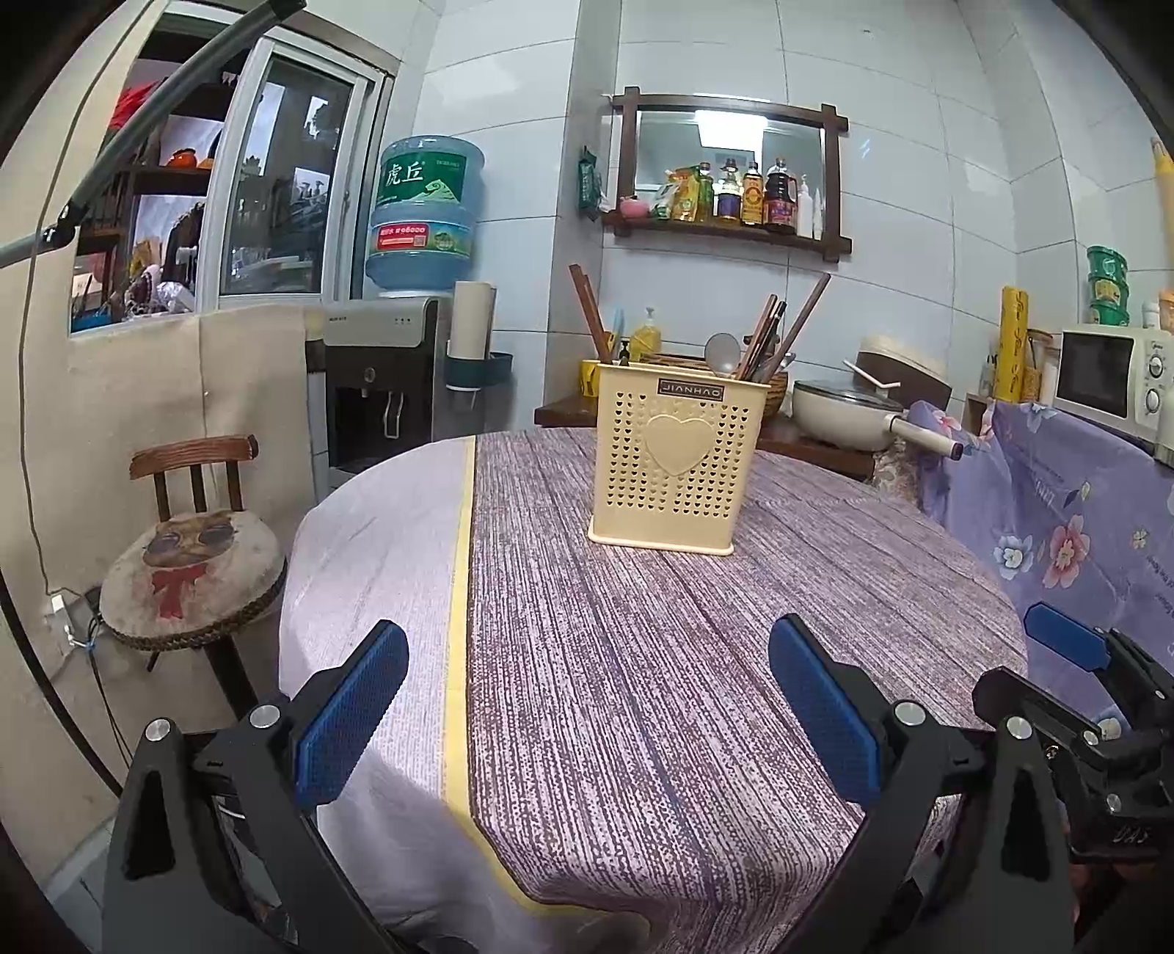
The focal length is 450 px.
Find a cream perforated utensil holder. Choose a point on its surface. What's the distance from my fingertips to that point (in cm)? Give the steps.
Where the fingertips would meet: pixel (587, 609), depth ≈ 13.1 cm
Cream perforated utensil holder: pixel (679, 432), depth ≈ 35.6 cm
Forward = object depth - fingertip depth = 35.6 - 13.1 = 22.5 cm
Right of the fingertips ≈ 7.3 cm
Down from the fingertips ≈ -8.3 cm
Straight-line distance = sqrt(forward^2 + right^2 + down^2) = sqrt(22.5^2 + 7.3^2 + (-8.3)^2) = 25.1 cm
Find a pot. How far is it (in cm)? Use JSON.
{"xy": [850, 419], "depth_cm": 83.8}
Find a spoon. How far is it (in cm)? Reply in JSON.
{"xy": [723, 352], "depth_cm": 38.9}
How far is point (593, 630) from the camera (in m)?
0.28
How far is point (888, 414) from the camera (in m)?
0.80
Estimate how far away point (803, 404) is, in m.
0.93
